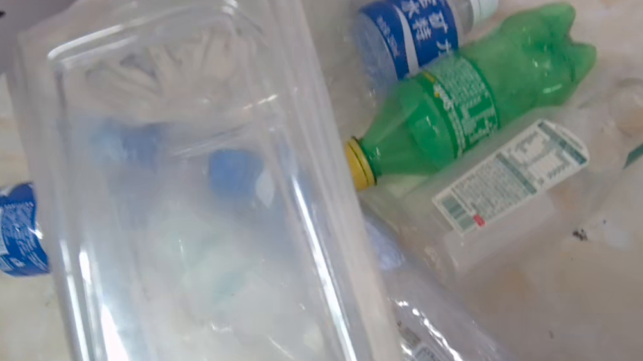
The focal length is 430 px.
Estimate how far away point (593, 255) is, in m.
0.246
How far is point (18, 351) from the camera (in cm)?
31.7
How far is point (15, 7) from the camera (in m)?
0.505
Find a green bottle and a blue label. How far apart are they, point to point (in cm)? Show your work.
Green bottle: pixel (517, 72), depth ≈ 24.1 cm
Blue label: pixel (8, 216), depth ≈ 28.6 cm
Offset across the image ≈ 32.3 cm
Depth offset = 28.6 - 24.1 = 4.5 cm
Total distance = √(offset across the image² + depth offset²) = √(32.3² + 4.5²) = 32.6 cm
